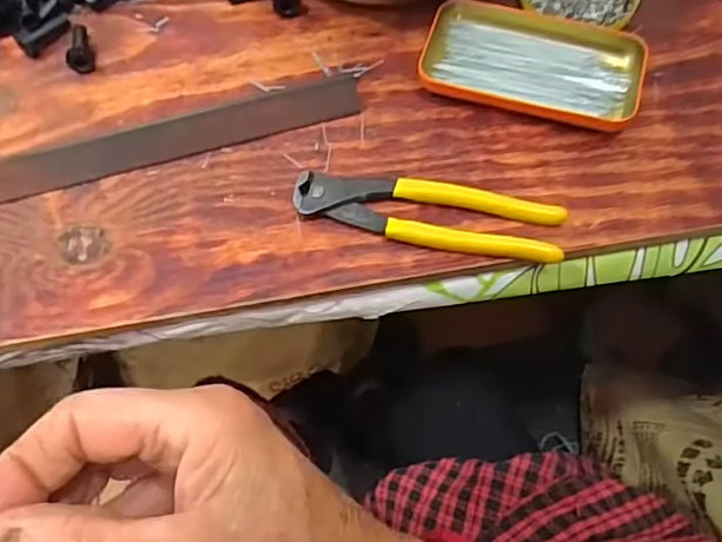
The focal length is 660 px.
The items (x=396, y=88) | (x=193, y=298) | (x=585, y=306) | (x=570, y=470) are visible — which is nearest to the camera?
(x=193, y=298)

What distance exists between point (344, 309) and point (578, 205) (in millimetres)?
163

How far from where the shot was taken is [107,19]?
0.501 m

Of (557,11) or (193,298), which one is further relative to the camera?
(557,11)

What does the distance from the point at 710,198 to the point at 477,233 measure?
15.3 cm

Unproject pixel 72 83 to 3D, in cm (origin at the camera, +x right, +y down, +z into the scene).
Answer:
(-20.4, -13.3, 47.8)

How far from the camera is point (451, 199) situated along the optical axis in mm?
409

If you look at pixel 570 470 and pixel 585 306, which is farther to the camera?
pixel 585 306

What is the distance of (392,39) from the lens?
18.83 inches

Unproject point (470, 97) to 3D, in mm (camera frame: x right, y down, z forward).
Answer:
(75, -118, 444)

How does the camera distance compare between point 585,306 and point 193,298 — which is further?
point 585,306

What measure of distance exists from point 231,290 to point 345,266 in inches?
2.77

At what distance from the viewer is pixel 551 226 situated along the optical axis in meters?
0.402

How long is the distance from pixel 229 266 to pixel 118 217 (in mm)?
83

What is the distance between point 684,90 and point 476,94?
5.66 inches

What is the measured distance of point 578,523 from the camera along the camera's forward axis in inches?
18.52

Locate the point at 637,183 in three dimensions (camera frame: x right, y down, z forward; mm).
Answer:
(177, -56, 413)

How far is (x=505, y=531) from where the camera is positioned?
1.573ft

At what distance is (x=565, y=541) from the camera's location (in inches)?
18.14

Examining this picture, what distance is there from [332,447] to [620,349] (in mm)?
490

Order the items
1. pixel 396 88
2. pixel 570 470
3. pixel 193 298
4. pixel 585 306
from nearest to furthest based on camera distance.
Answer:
pixel 193 298 → pixel 396 88 → pixel 570 470 → pixel 585 306

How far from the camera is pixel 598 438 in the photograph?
3.306 feet

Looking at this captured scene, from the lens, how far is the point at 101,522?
19.1 centimetres
